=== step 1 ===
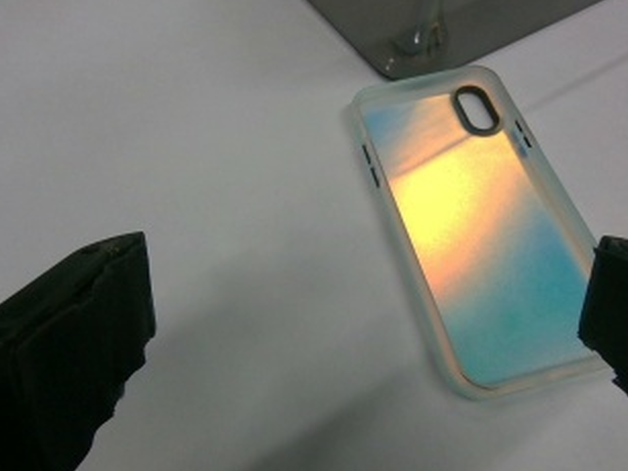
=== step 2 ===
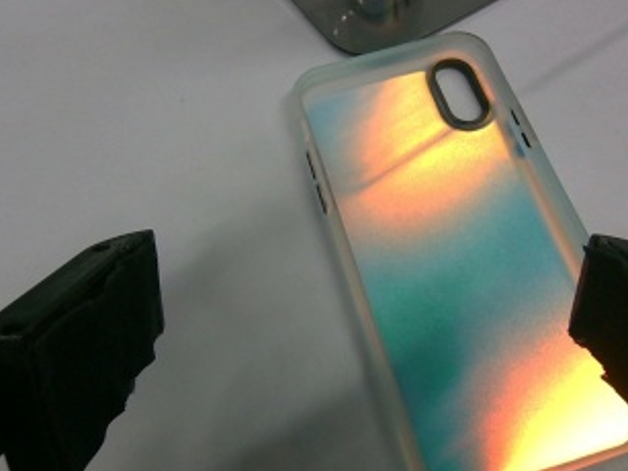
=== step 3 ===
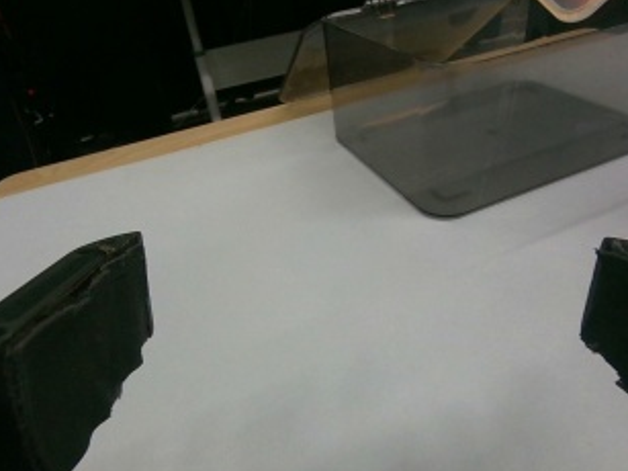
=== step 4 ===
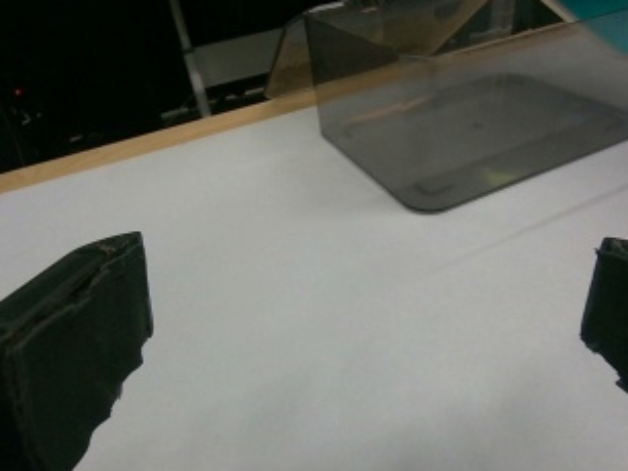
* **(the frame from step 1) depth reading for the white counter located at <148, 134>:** 21.8 cm
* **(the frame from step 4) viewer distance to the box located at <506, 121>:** 26.0 cm
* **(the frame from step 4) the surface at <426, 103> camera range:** 23.7 cm
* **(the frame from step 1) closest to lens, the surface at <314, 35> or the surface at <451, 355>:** the surface at <451, 355>
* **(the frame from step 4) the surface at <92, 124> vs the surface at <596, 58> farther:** the surface at <92, 124>
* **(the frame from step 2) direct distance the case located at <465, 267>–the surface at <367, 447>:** 6.2 cm
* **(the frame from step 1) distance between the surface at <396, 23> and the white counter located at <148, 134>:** 14.8 cm
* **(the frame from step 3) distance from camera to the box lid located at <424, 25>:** 38.4 cm
